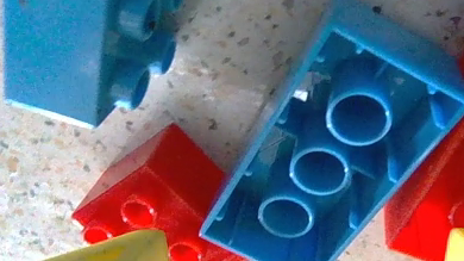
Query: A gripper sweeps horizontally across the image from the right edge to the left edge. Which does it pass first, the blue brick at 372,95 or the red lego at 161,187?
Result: the blue brick
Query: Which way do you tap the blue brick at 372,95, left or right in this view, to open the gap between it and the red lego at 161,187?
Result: right
